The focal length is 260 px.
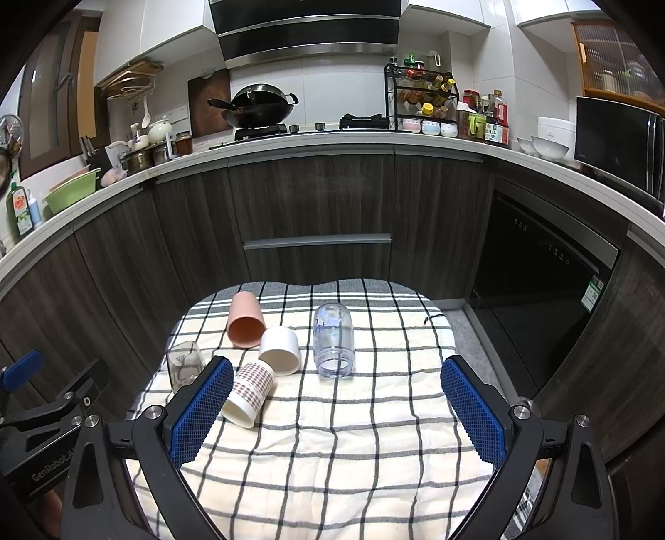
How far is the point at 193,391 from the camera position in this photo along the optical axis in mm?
77

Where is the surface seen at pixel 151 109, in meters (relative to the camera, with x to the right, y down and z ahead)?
(-1.132, -1.076, 0.971)

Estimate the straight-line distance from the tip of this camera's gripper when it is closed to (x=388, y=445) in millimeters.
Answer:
254

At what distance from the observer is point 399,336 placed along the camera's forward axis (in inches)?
18.34

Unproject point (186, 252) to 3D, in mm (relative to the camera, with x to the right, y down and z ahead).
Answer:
(-662, -147, 986)

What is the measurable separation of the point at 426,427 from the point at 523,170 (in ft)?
2.577

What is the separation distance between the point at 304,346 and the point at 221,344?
6.65 inches

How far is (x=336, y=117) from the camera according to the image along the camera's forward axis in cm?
117.0

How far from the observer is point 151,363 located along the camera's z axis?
80.3 centimetres

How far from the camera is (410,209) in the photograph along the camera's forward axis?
901 millimetres

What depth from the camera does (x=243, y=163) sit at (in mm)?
791

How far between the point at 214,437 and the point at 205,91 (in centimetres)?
158.7

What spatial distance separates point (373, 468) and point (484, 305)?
0.919 meters

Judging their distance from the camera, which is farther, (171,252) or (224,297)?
(171,252)

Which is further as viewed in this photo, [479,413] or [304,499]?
[304,499]

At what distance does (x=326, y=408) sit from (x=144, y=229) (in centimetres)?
96.7

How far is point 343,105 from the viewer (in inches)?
44.35

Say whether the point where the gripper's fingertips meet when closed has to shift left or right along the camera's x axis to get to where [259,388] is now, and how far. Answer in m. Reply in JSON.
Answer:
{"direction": "left", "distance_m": 0.111}

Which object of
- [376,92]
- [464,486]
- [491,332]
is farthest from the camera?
[376,92]

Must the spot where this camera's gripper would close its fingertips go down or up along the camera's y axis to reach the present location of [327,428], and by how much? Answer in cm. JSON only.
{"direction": "down", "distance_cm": 16.6}

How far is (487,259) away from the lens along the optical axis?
916 millimetres

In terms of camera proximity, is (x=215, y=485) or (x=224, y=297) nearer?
(x=215, y=485)

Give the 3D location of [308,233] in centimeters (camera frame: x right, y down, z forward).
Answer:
(-10.6, -19.9, 95.9)

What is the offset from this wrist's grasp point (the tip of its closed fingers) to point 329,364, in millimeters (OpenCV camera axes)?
(-12, 88, 265)

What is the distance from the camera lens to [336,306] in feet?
1.454

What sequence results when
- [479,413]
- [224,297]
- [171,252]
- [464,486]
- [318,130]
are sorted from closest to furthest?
1. [479,413]
2. [464,486]
3. [224,297]
4. [318,130]
5. [171,252]

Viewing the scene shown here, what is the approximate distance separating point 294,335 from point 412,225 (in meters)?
0.708
